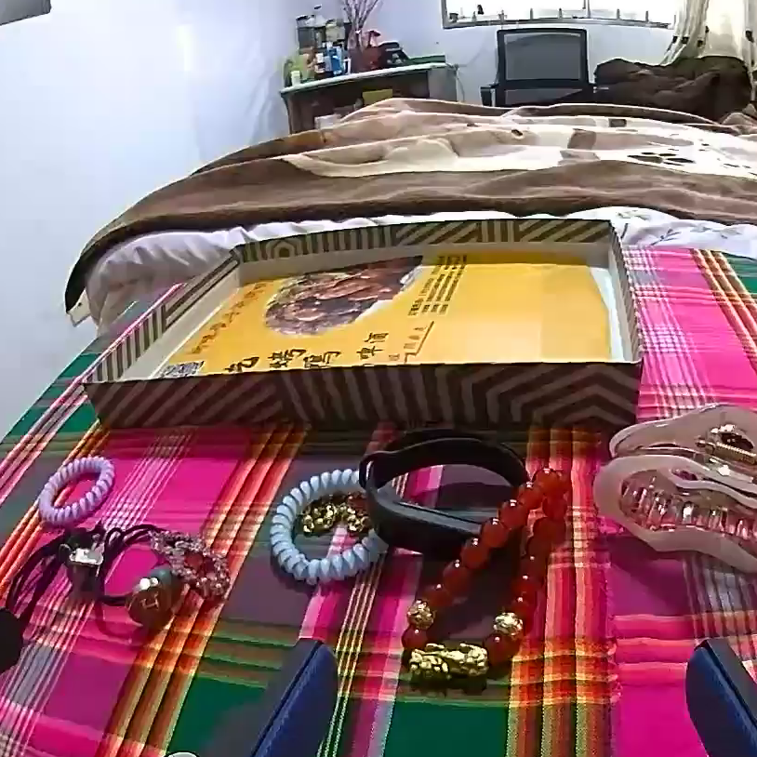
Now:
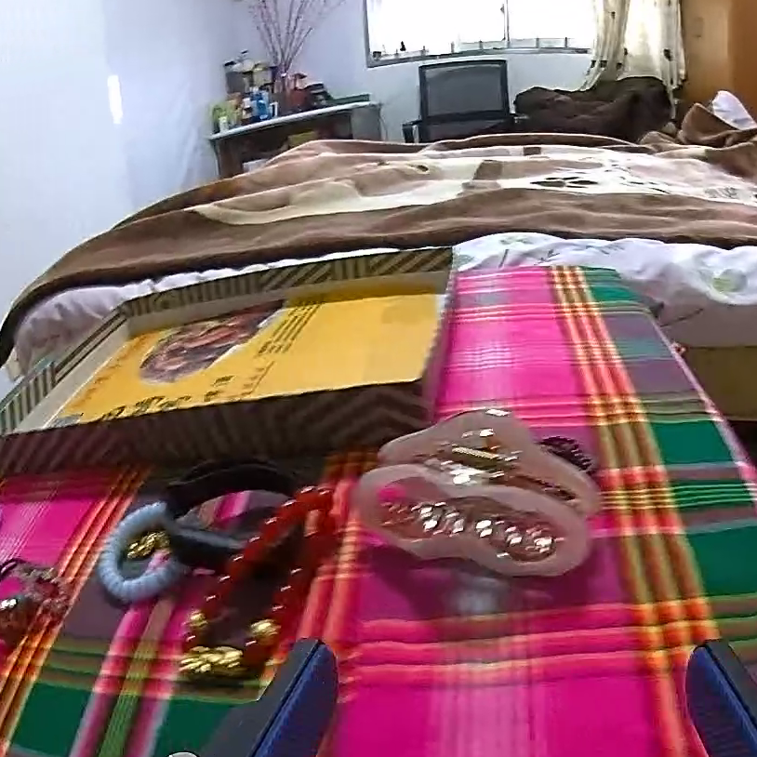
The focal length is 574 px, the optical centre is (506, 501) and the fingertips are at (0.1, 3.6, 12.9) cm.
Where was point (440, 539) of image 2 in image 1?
[688, 532]
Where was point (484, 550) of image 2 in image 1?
[727, 545]
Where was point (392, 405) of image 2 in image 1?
[607, 385]
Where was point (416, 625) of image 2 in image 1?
[668, 620]
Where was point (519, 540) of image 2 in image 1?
out of view
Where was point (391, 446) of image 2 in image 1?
[631, 432]
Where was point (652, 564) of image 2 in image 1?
out of view
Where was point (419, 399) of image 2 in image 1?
[635, 382]
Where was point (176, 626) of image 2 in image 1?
[384, 615]
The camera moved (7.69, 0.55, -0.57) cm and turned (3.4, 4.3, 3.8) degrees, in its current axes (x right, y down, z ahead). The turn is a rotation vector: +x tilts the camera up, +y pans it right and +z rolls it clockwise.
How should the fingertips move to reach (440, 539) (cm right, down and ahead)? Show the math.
Same point in image 1: (688, 532)
Lens distortion: small
Without the rotation = (688, 532) rotated by (-3.4, -4.3, -3.8) degrees = (645, 555)
Disparity in x = 645 − 440 = 205 px
Pixels from centre = 645 − 506 = 139 px
Depth = (focal length × move right − pixels from centre × move ahead) ÷ disparity = (574 × 7.69 − 139 × (-0.57)) ÷ 205 = (4414.06 − (-79.23)) ÷ 205 = 4493.29 ÷ 205 = 21.9 cm
Right of the camera = (x − centre x) × depth ÷ focal length = (440 − 506) × 21.9 ÷ 574 = -2.5 cm
Down from the camera = (y − centre y) × depth ÷ focal length = (539 − 501) × 21.9 ÷ 574 = 1.4 cm
From the fingertips = (right, down, depth) − fingertips = (-2.5, 1.4, 21.9) − (0.1, 3.6, 12.9) = (-2.6, -2.2, 9.0) cm
Is that point where the fingertips would close? no
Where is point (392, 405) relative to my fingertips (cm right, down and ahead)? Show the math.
Same point in image 1: (607, 385)
Lens distortion: small
Without the rotation = (607, 385) rotated by (-3.4, -4.3, -3.8) degrees = (556, 416)
Disparity in x = 556 − 392 = 164 px
Pixels from centre = 556 − 506 = 50 px
Depth = (focal length × move right − pixels from centre × move ahead) ÷ disparity = (574 × 7.69 − 50 × (-0.57)) ÷ 164 = (4414.06 − (-28.5)) ÷ 164 = 4442.56 ÷ 164 = 27.1 cm
Right of the camera = (x − centre x) × depth ÷ focal length = (392 − 506) × 27.1 ÷ 574 = -5.4 cm
Down from the camera = (y − centre y) × depth ÷ focal length = (405 − 501) × 27.1 ÷ 574 = -4.5 cm
From the fingertips = (right, down, depth) − fingertips = (-5.4, -4.5, 27.1) − (0.1, 3.6, 12.9) = (-5.5, -8.1, 14.2) cm
Is that point where the fingertips would close? no
